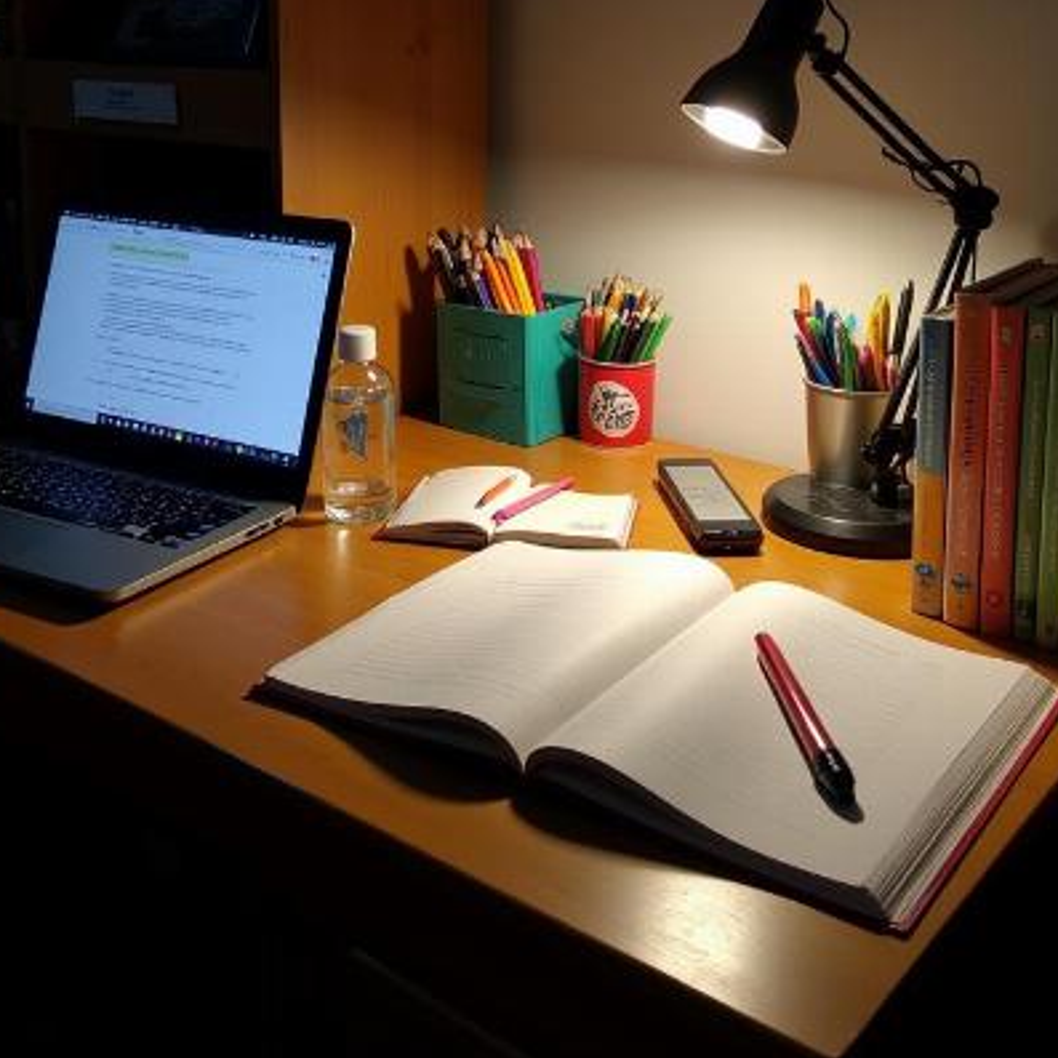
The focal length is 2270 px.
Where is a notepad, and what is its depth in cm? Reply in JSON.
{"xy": [699, 707], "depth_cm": 119.5}
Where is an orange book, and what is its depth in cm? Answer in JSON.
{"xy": [974, 430], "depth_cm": 132.0}
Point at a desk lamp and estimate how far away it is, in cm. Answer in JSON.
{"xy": [960, 185], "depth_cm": 145.5}
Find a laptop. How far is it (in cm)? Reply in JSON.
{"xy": [139, 409], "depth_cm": 160.9}
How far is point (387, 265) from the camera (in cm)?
171.6
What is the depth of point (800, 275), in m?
1.626
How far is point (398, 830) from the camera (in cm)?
113.6
